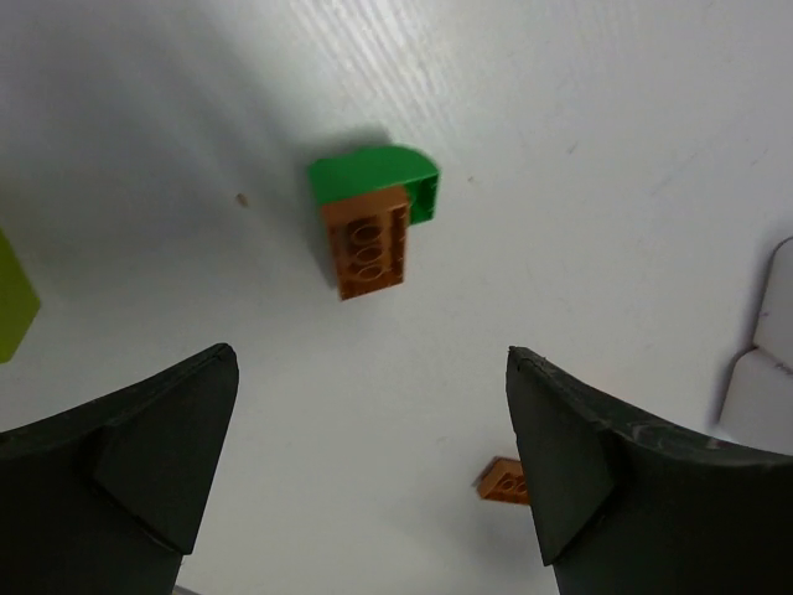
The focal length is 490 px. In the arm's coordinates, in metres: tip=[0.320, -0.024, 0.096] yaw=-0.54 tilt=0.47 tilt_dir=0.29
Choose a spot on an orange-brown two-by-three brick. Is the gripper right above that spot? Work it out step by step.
Orange-brown two-by-three brick: pixel (367, 223)
Spot straight below the gripper: (315, 245)
Offset right in the image ≈ 0.013 m
Offset up in the image ≈ 0.023 m
Image right, in the arm's axes = (cos(yaw), sin(yaw)) = (cos(-0.54), sin(-0.54)) = (0.858, -0.514)
Image up, in the arm's axes = (-sin(yaw), cos(yaw)) = (0.514, 0.858)
Move = offset right × image right + offset up × image up = 0.013 × (0.858, -0.514) + 0.023 × (0.514, 0.858) = (0.023, 0.013) m
Goal = tip + move = (0.320, -0.024) + (0.023, 0.013) = (0.343, -0.011) m
Distance to move = √(0.023² + 0.013²) = 0.026 m
Lined up (within 0.02 m)? 0.026 ≥ 0.02, so no
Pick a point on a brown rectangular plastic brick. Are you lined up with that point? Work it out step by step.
Brown rectangular plastic brick: pixel (502, 484)
Spot straight below the gripper: (315, 245)
Offset right in the image ≈ 0.116 m
Offset up in the image ≈ -0.197 m
Image right, in the arm's axes = (cos(yaw), sin(yaw)) = (cos(-0.54), sin(-0.54)) = (0.858, -0.514)
Image up, in the arm's axes = (-sin(yaw), cos(yaw)) = (0.514, 0.858)
Move = offset right × image right + offset up × image up = 0.116 × (0.858, -0.514) + (-0.197) × (0.514, 0.858) = (-0.002, -0.229) m
Goal = tip + move = (0.320, -0.024) + (-0.002, -0.229) = (0.318, -0.253) m
Distance to move = √((-0.002)² + (-0.229)²) = 0.229 m
Lined up (within 0.02 m)? 0.229 ≥ 0.02, so no
